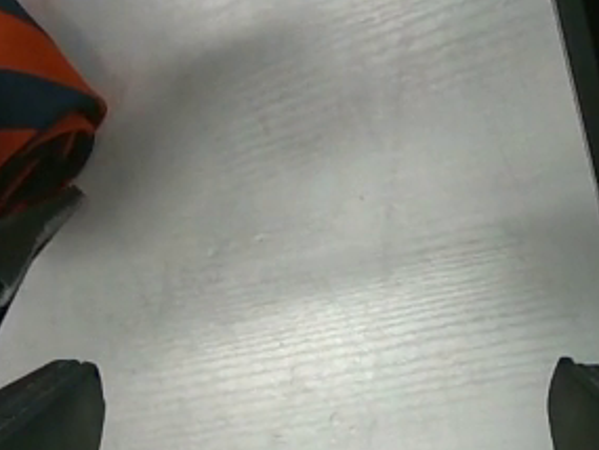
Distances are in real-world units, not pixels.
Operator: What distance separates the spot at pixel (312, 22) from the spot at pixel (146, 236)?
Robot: approximately 9.7 centimeters
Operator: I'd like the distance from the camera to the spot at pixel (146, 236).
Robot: approximately 30.1 centimeters
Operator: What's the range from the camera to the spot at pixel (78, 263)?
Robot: approximately 31.1 centimeters
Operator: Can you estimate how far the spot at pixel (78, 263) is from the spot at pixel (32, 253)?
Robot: approximately 7.2 centimeters
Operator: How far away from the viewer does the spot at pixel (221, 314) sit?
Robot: approximately 29.8 centimeters
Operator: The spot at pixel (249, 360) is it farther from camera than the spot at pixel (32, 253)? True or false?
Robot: true
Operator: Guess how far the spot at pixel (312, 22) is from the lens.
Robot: approximately 26.8 centimeters
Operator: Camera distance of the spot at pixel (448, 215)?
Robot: approximately 26.8 centimeters
